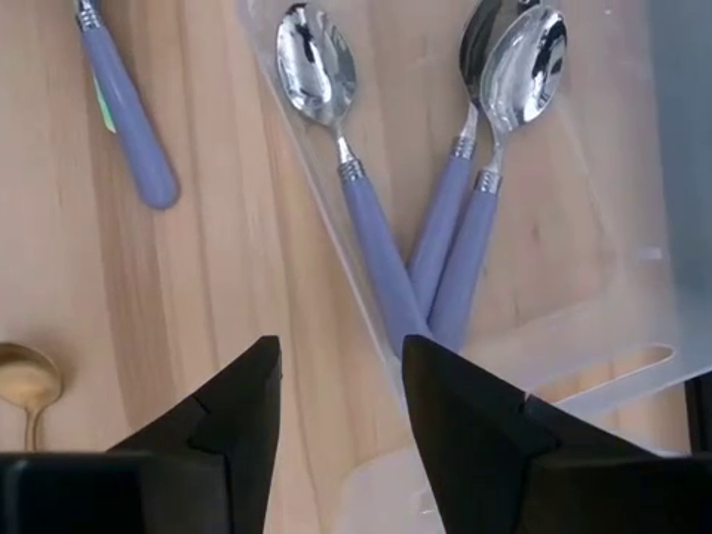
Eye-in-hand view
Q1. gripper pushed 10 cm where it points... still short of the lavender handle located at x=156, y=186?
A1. Yep

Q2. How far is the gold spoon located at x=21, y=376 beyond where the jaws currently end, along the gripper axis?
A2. 0.096 m

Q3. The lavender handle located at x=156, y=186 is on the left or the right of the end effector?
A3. Left

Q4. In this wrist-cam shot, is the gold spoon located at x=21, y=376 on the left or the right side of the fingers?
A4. Left

